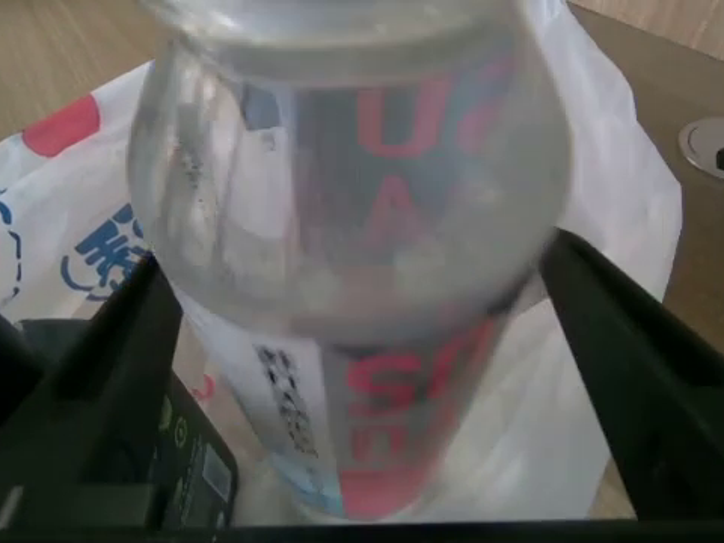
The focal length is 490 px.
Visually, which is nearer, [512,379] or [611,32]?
[512,379]

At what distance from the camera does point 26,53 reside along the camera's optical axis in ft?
1.35

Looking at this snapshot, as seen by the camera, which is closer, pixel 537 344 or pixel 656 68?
pixel 537 344

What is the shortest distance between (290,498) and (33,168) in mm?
140

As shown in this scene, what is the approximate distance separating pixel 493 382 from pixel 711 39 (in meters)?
0.30

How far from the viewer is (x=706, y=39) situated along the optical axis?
337mm

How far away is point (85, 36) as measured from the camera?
1.416 feet

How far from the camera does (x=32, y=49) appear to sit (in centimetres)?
41.7

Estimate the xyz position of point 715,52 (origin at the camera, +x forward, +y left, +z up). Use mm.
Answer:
(337, -229, 143)

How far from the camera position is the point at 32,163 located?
144 millimetres

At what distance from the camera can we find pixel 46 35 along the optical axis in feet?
1.43

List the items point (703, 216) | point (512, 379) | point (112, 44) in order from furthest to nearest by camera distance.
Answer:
point (112, 44), point (703, 216), point (512, 379)

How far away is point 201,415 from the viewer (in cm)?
14.8

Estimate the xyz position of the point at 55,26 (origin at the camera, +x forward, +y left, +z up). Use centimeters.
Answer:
(44.7, 29.5, 23.6)

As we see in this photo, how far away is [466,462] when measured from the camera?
155 mm

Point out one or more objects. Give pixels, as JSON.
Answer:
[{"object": "white shopping bag", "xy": [38, 227]}, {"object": "clear bottle", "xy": [355, 227]}, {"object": "cable grommet", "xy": [712, 139]}]

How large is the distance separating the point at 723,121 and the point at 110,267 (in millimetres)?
348

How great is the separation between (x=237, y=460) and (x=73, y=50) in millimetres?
411
